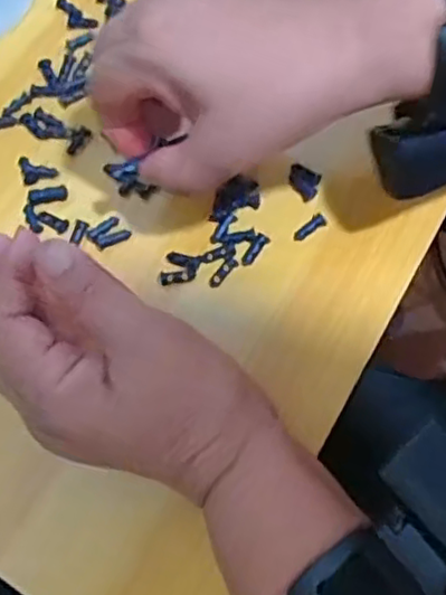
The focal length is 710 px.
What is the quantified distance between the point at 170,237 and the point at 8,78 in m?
0.13

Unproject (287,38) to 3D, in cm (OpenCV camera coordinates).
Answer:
(2.3, -9.3, 24.4)

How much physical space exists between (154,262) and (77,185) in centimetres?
6.1

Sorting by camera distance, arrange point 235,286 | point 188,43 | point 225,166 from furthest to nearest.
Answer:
point 235,286
point 225,166
point 188,43

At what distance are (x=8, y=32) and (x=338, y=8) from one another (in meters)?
0.23

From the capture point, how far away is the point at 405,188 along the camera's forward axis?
298 mm

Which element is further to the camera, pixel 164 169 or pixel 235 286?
pixel 235 286

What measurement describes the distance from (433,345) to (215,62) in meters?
0.64

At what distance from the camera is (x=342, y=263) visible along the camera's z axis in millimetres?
344

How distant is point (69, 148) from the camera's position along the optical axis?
0.38 m

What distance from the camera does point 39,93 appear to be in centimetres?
38.7

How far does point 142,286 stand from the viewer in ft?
1.15

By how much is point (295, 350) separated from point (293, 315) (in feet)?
0.05

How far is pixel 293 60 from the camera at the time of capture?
24.6 centimetres

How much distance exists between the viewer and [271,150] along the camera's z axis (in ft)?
0.88

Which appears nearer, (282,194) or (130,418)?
(130,418)

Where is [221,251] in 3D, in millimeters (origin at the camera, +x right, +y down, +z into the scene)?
(0, -24, 351)

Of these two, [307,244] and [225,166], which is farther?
[307,244]

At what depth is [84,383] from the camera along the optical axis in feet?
0.90

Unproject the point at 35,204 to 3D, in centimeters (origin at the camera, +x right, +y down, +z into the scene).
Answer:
(-9.4, -4.9, 36.9)

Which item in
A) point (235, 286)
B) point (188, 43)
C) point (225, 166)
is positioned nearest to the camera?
point (188, 43)

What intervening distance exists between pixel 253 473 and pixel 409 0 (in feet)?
0.60

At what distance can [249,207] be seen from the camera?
355mm
